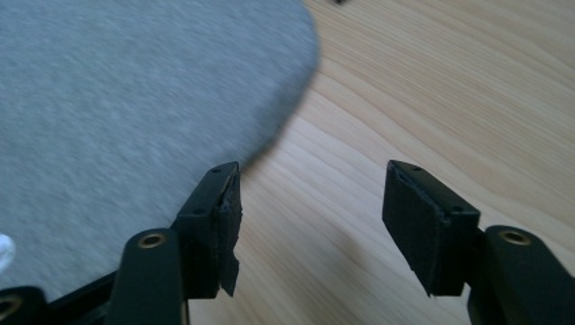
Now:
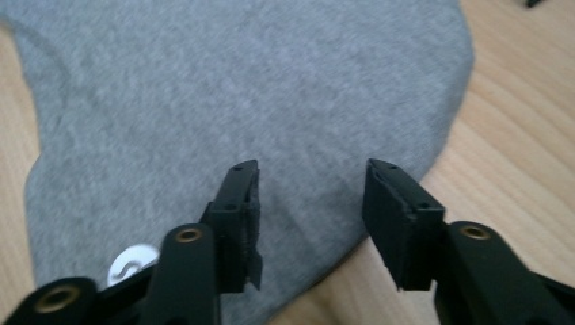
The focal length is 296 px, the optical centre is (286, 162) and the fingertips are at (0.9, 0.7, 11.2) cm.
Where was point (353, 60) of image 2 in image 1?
[210, 72]
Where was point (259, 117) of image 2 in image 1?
[125, 125]
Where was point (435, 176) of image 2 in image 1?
[272, 166]
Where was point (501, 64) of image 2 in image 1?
[342, 64]
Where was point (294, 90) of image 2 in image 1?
[158, 101]
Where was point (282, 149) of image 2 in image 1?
[140, 150]
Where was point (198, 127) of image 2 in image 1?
[72, 138]
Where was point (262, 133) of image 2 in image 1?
[124, 138]
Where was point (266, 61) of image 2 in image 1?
[139, 80]
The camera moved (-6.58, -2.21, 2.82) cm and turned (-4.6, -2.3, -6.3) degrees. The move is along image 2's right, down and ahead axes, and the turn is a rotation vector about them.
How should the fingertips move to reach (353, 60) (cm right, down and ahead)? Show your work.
Match in image 1: (210, 72)
Lens distortion: small
Without the rotation = (210, 72) rotated by (4.6, 2.3, 6.3) degrees = (232, 39)
Disparity in x = 232 - 353 = -121 px
Pixels from centre = 232 - 286 = -54 px
Depth = (focal length * move right - pixels from centre * move ahead) / disparity = (296 * (-6.58) - (-54) * 2.82) / (-121) = (-1947.68 - (-152.28)) / (-121) = -1795.4 / (-121) = 14.8 cm
Right of the camera = (x - centre x) * depth / focal length = (353 - 286) * 14.8 / 296 = 3.4 cm
Down from the camera = (y - centre y) * depth / focal length = (60 - 162) * 14.8 / 296 = -5.1 cm
Offset = (right, down, depth) - fingertips = (3.4, -5.1, 14.8) - (0.9, 0.7, 11.2) = (2.5, -5.8, 3.6) cm
Would closing now pinch that exact spot? no
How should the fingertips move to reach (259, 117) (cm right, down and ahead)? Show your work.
Match in image 1: (125, 125)
Lens distortion: small
Without the rotation = (125, 125) rotated by (4.6, 2.3, 6.3) degrees = (144, 85)
Disparity in x = 144 - 259 = -115 px
Pixels from centre = 144 - 286 = -142 px
Depth = (focal length * move right - pixels from centre * move ahead) / disparity = (296 * (-6.58) - (-142) * 2.82) / (-115) = (-1947.68 - (-400.44)) / (-115) = -1547.24 / (-115) = 13.5 cm
Right of the camera = (x - centre x) * depth / focal length = (259 - 286) * 13.5 / 296 = -1.2 cm
Down from the camera = (y - centre y) * depth / focal length = (117 - 162) * 13.5 / 296 = -2.1 cm
Offset = (right, down, depth) - fingertips = (-1.2, -2.1, 13.5) - (0.9, 0.7, 11.2) = (-2.1, -2.8, 2.3) cm
Would closing now pinch that exact spot? no
